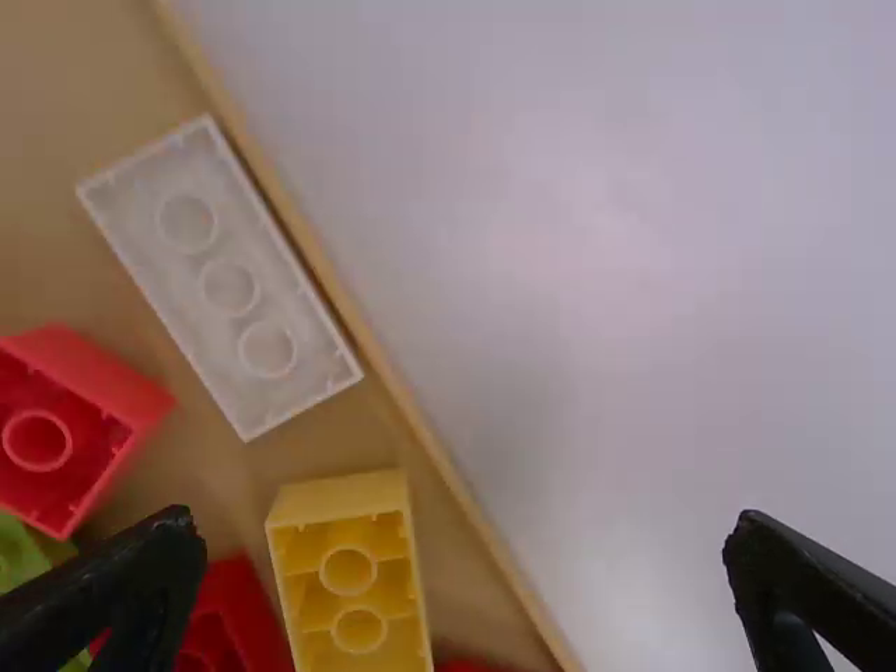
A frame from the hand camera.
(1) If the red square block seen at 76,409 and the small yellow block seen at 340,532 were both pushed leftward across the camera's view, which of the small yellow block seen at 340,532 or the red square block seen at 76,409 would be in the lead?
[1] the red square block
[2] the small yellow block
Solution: [1]
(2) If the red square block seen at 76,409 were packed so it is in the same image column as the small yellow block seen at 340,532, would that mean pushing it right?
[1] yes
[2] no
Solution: [1]
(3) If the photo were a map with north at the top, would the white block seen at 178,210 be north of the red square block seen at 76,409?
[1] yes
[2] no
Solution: [1]
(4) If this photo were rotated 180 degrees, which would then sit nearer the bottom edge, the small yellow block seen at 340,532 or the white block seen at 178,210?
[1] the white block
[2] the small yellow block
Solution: [1]
